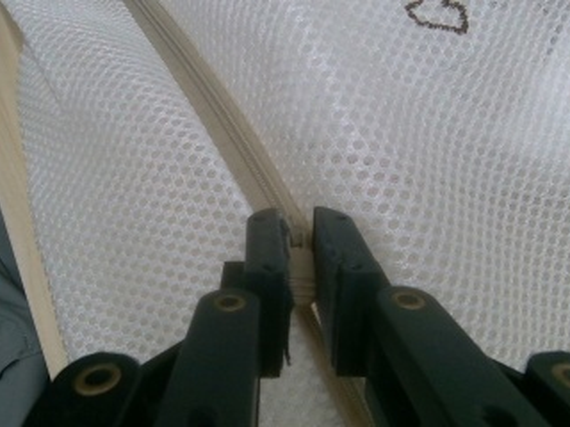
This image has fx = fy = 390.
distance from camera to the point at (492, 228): 136 mm
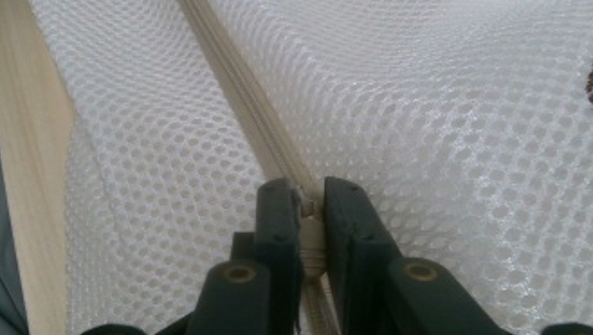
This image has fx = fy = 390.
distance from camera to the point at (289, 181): 99 mm
